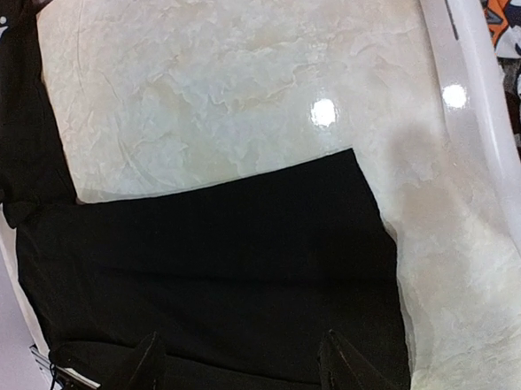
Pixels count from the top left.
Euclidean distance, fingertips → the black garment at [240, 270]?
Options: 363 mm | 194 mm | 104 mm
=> 194 mm
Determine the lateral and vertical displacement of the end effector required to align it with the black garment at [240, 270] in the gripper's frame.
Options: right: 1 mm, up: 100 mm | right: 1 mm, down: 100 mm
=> right: 1 mm, down: 100 mm
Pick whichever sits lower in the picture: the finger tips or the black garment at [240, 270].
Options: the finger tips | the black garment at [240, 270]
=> the finger tips
